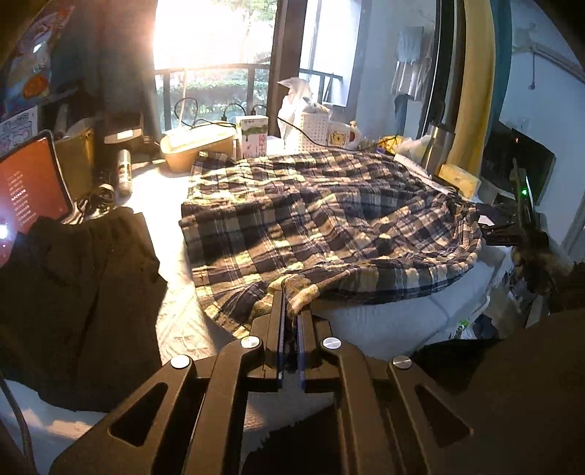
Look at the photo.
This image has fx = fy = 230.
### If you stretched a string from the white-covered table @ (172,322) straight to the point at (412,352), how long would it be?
The distance is about 22.3 cm.

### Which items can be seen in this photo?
The photo shows a plaid garment or cloth, a white table, a tissue box, a mug, a laptop-like screen, dark fabric, curtains and a window.

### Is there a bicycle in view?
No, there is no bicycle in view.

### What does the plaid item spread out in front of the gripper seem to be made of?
It seems to be made of woven fabric.

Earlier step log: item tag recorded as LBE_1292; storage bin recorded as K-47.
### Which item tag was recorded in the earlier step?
The item tag recorded in the earlier step was LBE_1292.

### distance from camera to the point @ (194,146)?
Looks like 39.2 cm.

